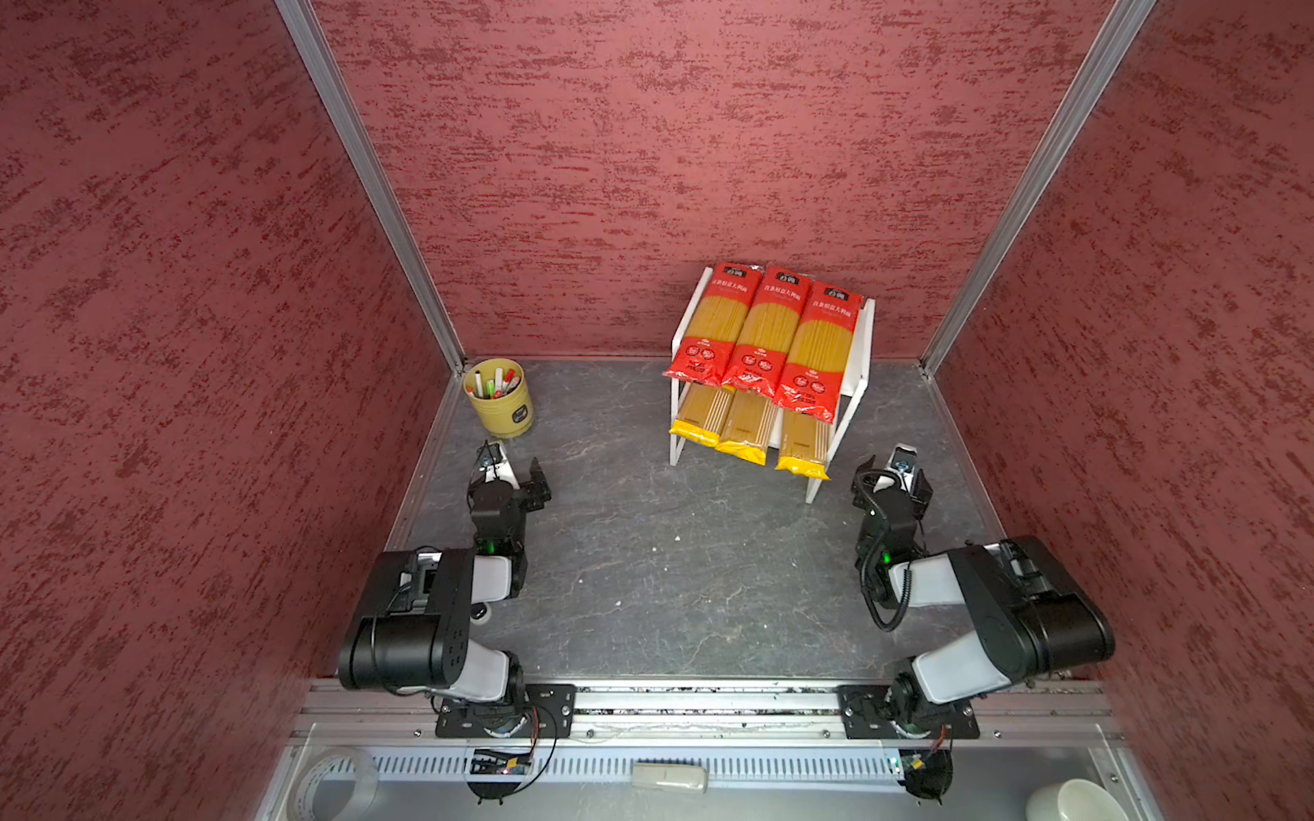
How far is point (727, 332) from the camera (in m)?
0.775
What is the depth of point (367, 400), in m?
0.910
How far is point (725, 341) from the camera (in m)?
0.766
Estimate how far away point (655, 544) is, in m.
0.934
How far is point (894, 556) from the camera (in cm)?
73.6
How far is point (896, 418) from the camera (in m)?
1.130
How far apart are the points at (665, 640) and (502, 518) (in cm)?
34.8
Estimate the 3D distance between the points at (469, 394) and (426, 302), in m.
0.294
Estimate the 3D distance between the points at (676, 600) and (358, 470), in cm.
61.1
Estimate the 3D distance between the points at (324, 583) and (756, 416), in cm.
76.6
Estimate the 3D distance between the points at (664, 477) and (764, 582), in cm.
28.6
